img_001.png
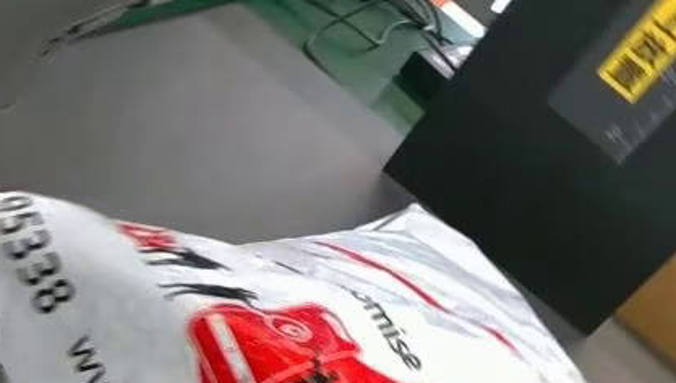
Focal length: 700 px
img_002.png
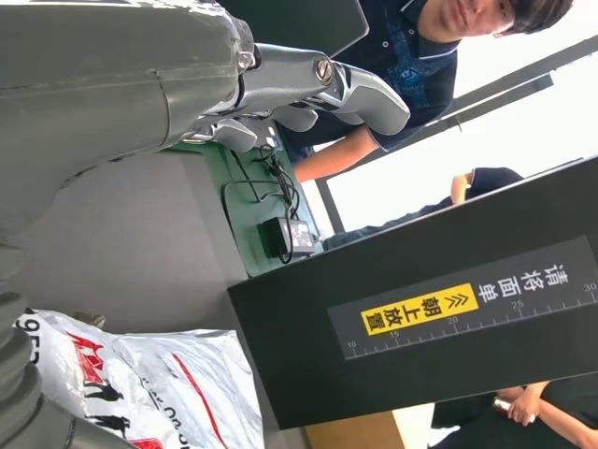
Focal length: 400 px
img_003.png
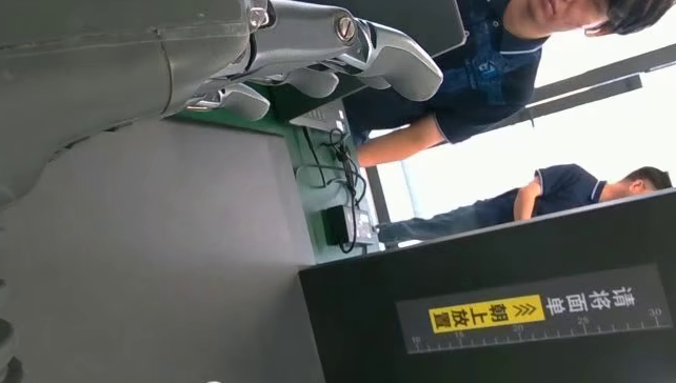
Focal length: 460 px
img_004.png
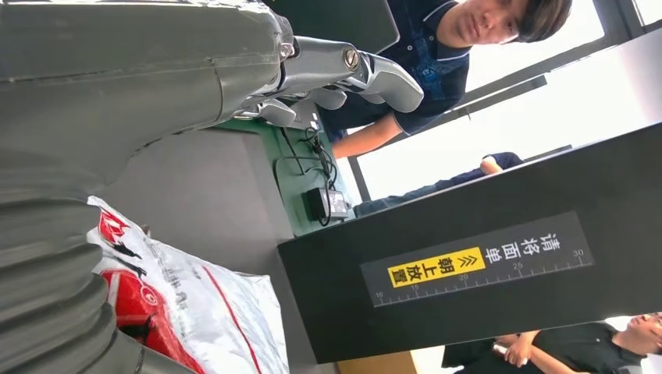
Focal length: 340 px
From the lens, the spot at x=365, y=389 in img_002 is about 35.9 cm away.
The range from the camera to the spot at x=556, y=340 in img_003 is 37.8 cm.
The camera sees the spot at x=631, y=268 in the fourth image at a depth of 28.1 cm.
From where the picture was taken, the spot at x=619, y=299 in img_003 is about 36.1 cm away.
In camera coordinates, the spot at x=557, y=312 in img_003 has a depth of 37.7 cm.
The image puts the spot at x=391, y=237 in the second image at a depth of 33.8 cm.
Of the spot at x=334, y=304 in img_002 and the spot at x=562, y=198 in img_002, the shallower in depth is the spot at x=562, y=198 in img_002.
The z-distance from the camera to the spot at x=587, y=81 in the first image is 33.2 cm.
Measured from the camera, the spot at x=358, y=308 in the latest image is 37.5 cm away.
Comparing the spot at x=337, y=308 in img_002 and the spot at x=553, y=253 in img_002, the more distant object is the spot at x=337, y=308 in img_002.
